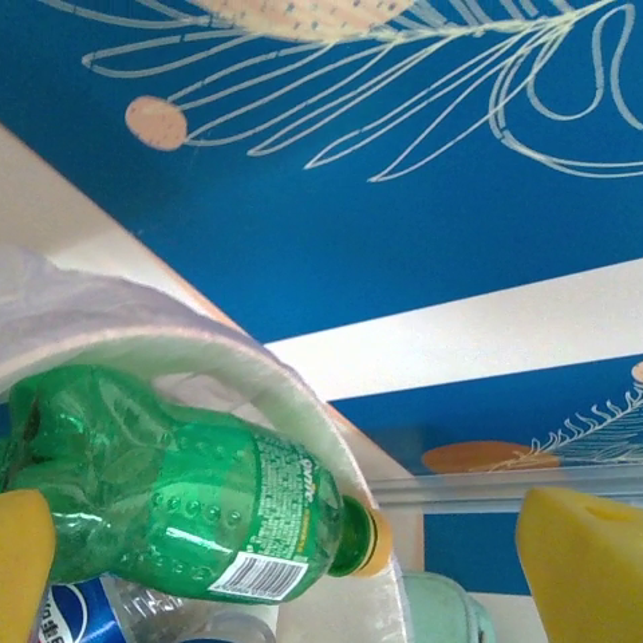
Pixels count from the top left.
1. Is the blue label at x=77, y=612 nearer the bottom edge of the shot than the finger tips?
Yep
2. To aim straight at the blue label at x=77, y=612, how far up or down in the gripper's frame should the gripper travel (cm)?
10.8 down
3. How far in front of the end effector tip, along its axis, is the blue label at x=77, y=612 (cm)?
5.6
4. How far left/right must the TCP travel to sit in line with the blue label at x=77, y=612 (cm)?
7.5 left
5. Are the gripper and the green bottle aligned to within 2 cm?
Nope
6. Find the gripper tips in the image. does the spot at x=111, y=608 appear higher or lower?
Lower
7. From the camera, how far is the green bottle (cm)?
14.7
